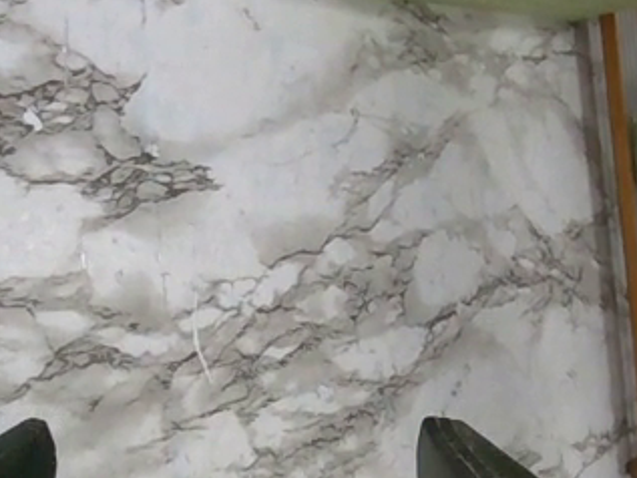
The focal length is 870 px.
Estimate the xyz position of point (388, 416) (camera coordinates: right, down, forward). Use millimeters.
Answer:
(37, 96, 464)

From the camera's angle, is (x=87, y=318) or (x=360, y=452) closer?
(x=87, y=318)

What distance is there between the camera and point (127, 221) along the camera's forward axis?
1.177 ft

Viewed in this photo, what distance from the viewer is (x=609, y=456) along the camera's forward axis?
0.64 m

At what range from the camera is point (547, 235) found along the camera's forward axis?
0.60 metres

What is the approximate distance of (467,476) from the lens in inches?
4.45

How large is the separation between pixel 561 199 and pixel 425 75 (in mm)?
160

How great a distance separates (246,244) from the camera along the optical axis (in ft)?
1.33

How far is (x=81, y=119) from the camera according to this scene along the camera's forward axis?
34.8cm

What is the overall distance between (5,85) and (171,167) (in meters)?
0.08

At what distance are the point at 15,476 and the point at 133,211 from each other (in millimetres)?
249

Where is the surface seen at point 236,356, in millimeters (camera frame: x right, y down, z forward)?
(-38, 54, 393)

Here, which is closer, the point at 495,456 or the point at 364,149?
the point at 495,456

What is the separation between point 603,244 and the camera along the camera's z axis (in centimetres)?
65.2

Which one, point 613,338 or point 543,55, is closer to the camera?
point 543,55

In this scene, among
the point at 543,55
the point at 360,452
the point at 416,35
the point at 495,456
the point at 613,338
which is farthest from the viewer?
the point at 613,338

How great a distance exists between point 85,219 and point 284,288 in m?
0.11

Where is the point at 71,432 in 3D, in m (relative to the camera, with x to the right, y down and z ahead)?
(-0.097, 0.076, 0.330)

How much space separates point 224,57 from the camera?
1.329 feet

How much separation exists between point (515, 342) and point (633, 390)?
0.559 ft

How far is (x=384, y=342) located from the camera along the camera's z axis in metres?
0.47

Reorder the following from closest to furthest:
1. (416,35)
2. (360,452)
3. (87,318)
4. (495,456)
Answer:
(495,456) < (87,318) < (360,452) < (416,35)

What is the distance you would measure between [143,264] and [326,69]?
0.501 ft
